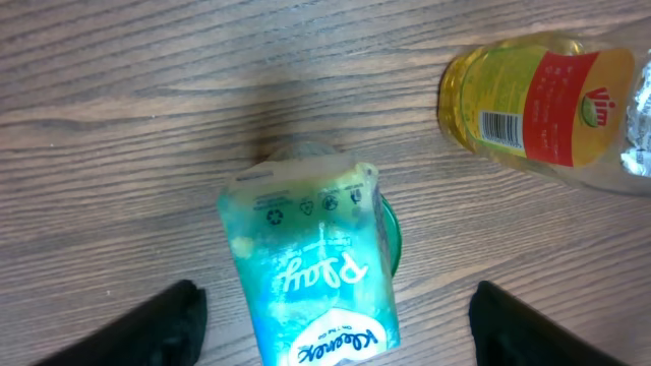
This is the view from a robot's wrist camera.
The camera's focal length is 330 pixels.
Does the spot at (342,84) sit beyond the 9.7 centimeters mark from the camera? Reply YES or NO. YES
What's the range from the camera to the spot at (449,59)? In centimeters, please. 20 centimeters
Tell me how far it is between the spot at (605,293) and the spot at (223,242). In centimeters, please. 32 centimeters
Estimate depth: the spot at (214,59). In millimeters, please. 184 millimeters
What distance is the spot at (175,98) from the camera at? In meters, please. 0.19 meters
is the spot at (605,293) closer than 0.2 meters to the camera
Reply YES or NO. NO
